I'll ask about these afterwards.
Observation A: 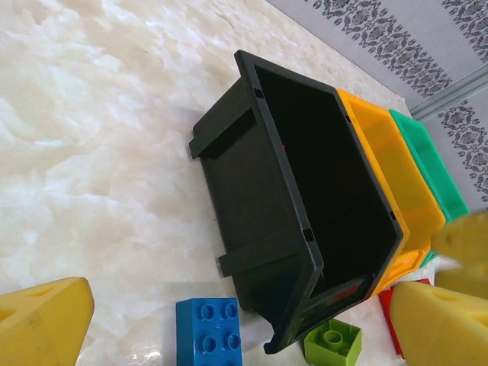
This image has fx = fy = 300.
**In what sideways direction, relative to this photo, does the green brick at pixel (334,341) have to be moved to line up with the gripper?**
Left

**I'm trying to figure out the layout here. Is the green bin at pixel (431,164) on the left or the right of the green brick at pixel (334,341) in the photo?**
Right

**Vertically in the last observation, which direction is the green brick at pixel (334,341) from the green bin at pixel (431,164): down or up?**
Down

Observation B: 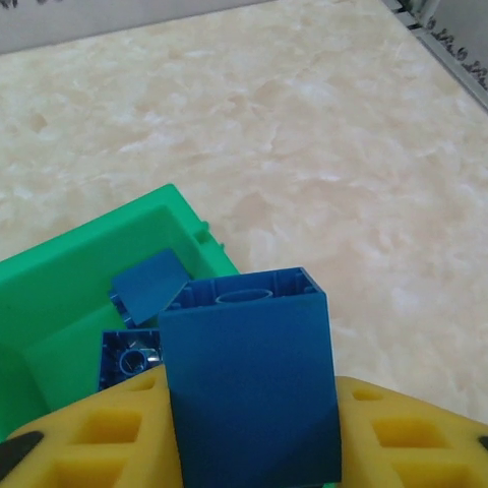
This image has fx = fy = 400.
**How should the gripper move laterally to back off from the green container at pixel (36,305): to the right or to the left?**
Right

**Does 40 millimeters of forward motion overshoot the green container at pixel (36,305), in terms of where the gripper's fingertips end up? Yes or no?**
No

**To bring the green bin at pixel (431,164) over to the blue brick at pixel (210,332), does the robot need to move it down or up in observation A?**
Down

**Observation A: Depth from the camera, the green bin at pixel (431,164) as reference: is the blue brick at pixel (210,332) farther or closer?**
Closer

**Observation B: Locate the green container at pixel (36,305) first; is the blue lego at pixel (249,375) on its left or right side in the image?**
Right

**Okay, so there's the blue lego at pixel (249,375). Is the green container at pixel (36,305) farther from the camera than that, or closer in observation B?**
Farther

